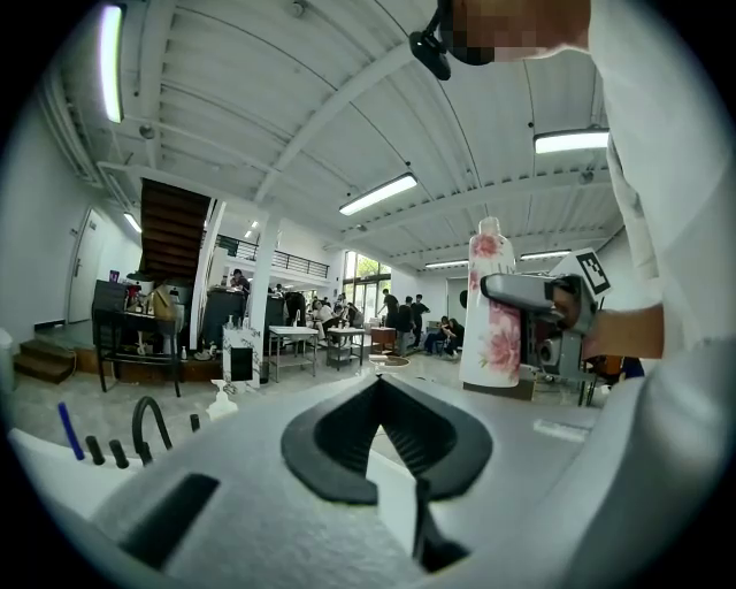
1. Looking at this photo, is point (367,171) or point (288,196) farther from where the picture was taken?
point (288,196)
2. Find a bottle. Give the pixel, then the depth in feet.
(491,305), 0.5 ft
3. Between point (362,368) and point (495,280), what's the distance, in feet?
approx. 11.8 ft
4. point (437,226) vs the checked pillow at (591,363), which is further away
This photo doesn't show any checked pillow.
